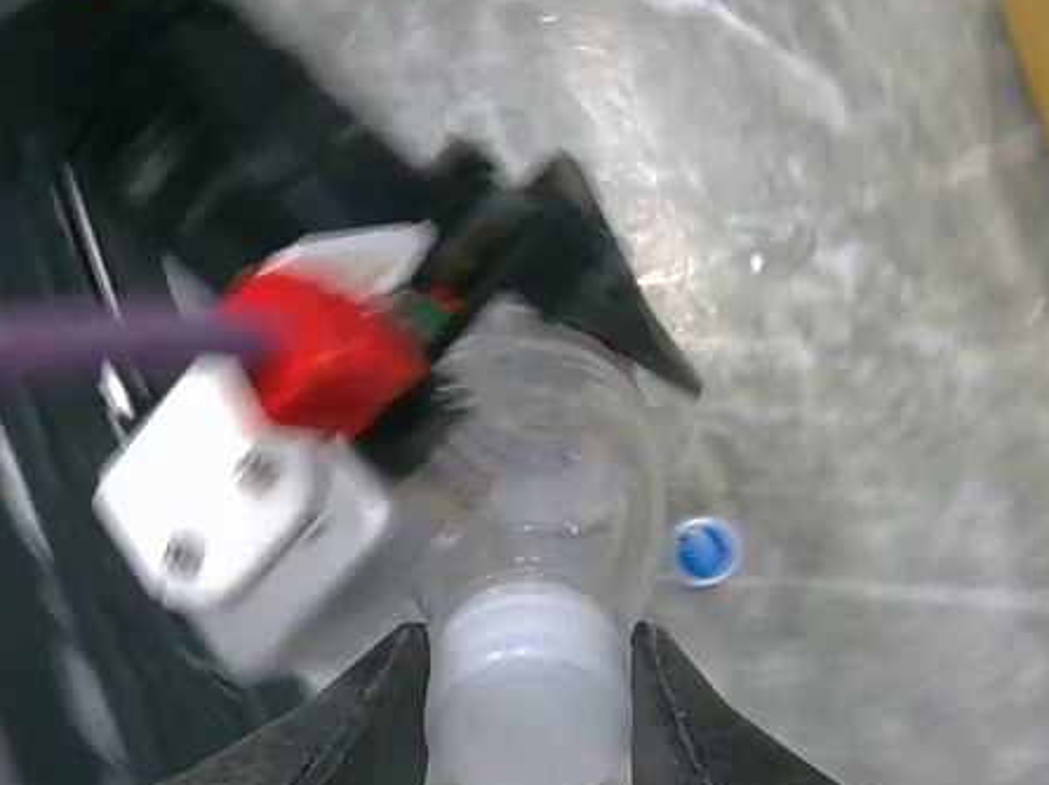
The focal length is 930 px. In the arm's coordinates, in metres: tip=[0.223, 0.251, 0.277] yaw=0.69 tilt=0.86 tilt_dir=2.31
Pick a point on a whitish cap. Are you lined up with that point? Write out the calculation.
Whitish cap: at (528, 708)
Spot straight below the gripper: (527, 647)
Offset right in the image ≈ 0.002 m
Offset up in the image ≈ -0.005 m
Image right, in the arm's axes = (cos(yaw), sin(yaw)) = (cos(0.69), sin(0.69)) = (0.771, 0.637)
Image up, in the arm's axes = (-sin(yaw), cos(yaw)) = (-0.637, 0.771)
Move = offset right × image right + offset up × image up = 0.002 × (0.771, 0.637) + (-0.005) × (-0.637, 0.771) = (0.005, -0.003) m
Target = tip + move = (0.223, 0.251) + (0.005, -0.003) = (0.228, 0.248) m
Distance to move = √(0.005² + (-0.003)²) = 0.006 m
Lined up (within 0.02 m)? 0.006 < 0.02, so yes
